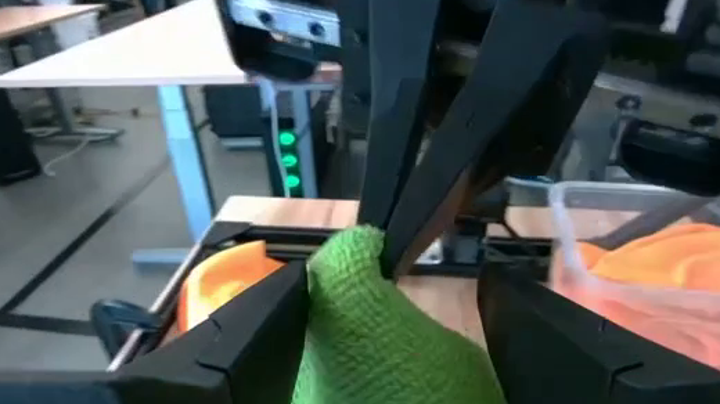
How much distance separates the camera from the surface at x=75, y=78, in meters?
1.293
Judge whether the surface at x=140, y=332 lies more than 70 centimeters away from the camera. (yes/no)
No.
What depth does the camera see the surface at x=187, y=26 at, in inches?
74.8
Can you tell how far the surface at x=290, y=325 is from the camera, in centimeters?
8.4
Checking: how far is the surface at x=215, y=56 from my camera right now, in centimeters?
145.1
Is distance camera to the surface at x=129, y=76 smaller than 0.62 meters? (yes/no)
No.
